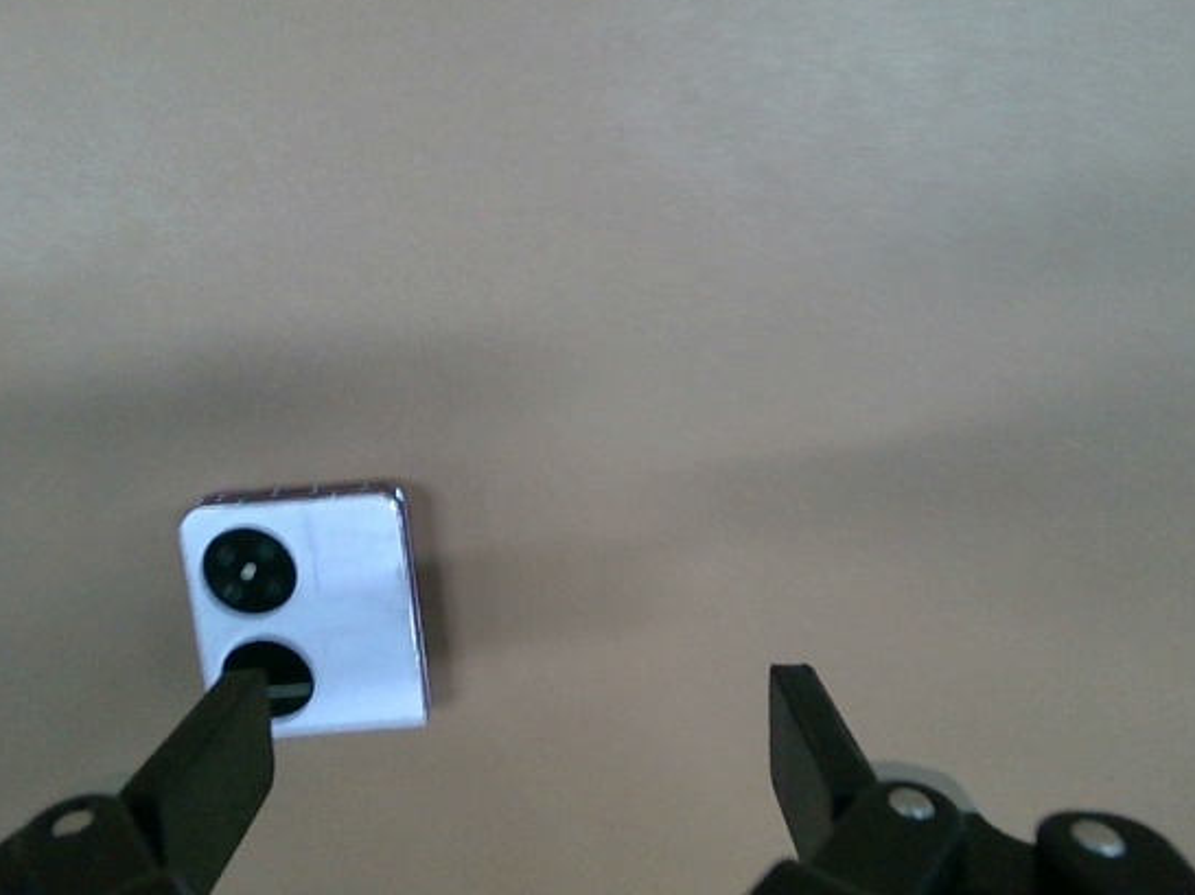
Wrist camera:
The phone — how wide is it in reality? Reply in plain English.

Measured across, the phone comes to 74 millimeters.

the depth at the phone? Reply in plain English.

The phone appears at a camera distance of 275 millimeters.

